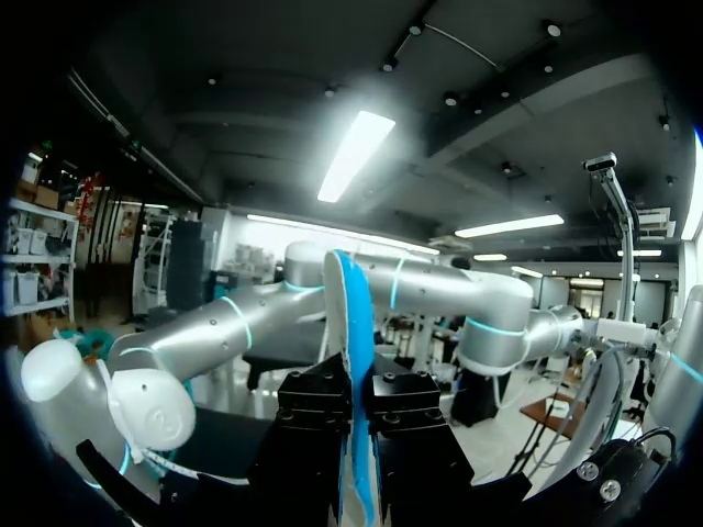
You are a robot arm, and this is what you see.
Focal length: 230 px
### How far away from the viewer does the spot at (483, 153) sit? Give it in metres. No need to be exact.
2.36 m

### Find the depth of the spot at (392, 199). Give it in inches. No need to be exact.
166 in

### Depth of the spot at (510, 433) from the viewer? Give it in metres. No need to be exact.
0.61 m

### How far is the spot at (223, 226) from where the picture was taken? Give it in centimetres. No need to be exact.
464 cm

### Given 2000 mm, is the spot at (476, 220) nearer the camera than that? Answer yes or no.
no

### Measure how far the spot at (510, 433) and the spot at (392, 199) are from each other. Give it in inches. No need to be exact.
162 in

